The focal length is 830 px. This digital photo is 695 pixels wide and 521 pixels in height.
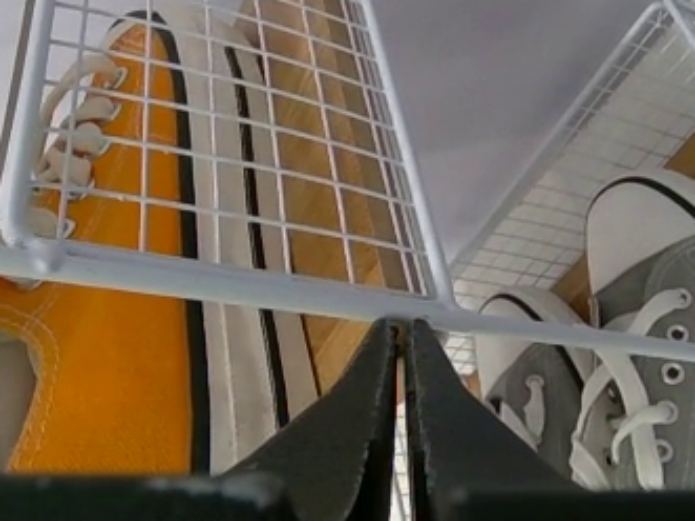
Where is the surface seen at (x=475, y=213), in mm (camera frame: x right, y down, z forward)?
(91, -33, 574)

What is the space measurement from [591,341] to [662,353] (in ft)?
0.067

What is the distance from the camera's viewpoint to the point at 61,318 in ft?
0.746

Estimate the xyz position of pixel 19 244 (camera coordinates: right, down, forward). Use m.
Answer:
(-0.050, -0.003, 0.131)

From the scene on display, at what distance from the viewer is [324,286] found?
15.2cm

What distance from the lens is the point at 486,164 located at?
1.760 feet

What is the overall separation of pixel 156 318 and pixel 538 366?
0.830 ft

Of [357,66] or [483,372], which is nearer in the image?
[357,66]

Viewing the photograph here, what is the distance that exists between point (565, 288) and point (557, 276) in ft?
0.061

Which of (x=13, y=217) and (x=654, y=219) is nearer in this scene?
(x=13, y=217)

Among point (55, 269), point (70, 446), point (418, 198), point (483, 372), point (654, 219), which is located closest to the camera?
point (55, 269)

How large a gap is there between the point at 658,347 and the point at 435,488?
12.0 cm

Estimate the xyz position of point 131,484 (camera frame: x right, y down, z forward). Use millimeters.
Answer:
(-9, 9, 36)

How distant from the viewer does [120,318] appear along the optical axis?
227 millimetres

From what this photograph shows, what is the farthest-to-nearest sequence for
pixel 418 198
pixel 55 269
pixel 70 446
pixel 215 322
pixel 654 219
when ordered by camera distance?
pixel 654 219
pixel 215 322
pixel 70 446
pixel 418 198
pixel 55 269

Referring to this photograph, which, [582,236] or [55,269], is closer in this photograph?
[55,269]

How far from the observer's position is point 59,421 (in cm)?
21.1

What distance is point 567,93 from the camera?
1.617 feet

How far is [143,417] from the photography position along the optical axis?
21.4cm

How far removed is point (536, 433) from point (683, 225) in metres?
0.121

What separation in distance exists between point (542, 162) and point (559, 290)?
0.095m

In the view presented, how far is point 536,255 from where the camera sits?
51.6 cm

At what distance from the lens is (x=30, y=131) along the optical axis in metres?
0.145
